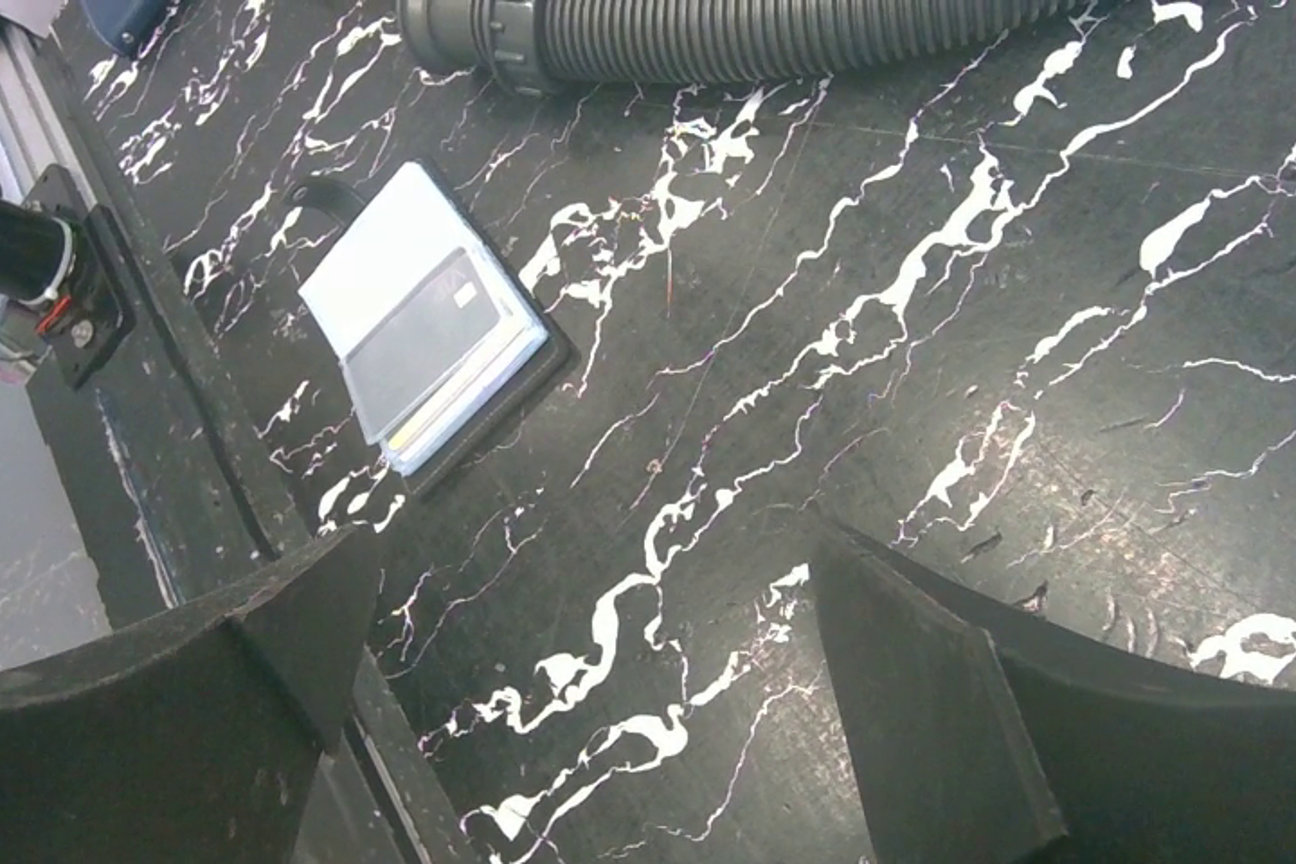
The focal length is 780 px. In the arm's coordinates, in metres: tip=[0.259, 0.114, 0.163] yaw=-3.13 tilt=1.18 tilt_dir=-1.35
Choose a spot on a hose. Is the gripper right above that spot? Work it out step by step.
Hose: pixel (546, 44)
Spot straight below the gripper: (787, 585)
Offset right in the image ≈ -0.073 m
Offset up in the image ≈ 0.224 m
Image right, in the arm's axes = (cos(yaw), sin(yaw)) = (cos(-3.13), sin(-3.13)) = (-1.000, -0.012)
Image up, in the arm's axes = (-sin(yaw), cos(yaw)) = (0.012, -1.000)
Move = offset right · image right + offset up · image up = -0.073 · (-1.000, -0.012) + 0.224 · (0.012, -1.000) = (0.076, -0.223) m
Target = tip + move = (0.259, 0.114) + (0.076, -0.223) = (0.335, -0.109) m
Distance to move = √(0.076² + (-0.223)²) = 0.236 m
Lined up (within 0.02 m)? 0.236 ≥ 0.02, so no
